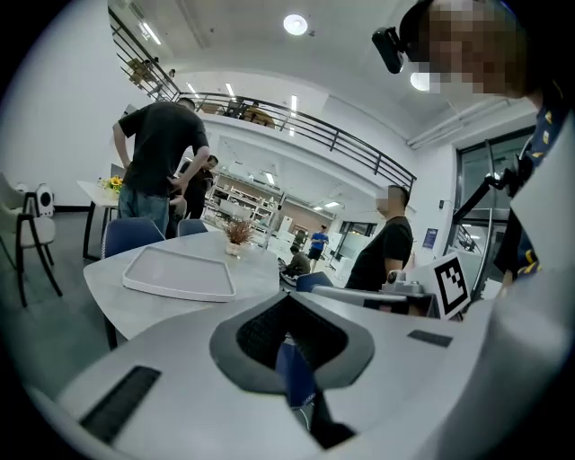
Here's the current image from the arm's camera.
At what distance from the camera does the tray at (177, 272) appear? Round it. Close to 42 centimeters.
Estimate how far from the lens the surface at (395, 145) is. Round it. 278 centimeters.
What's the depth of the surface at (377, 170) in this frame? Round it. I'd estimate 278 centimeters.
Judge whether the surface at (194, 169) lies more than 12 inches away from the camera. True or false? True.
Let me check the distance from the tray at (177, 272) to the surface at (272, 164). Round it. Just about 401 centimeters.
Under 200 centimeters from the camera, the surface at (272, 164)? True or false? False.
